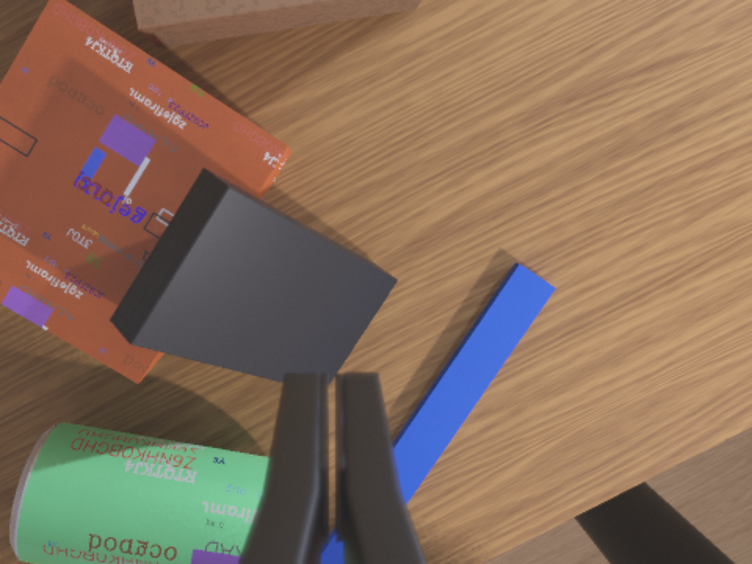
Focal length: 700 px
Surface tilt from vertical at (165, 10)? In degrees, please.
90
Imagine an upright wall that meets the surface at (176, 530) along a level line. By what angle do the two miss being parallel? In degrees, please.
77
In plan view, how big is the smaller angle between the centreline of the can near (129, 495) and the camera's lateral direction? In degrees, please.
12
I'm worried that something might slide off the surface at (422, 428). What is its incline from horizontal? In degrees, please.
0
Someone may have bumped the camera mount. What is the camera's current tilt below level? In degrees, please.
80
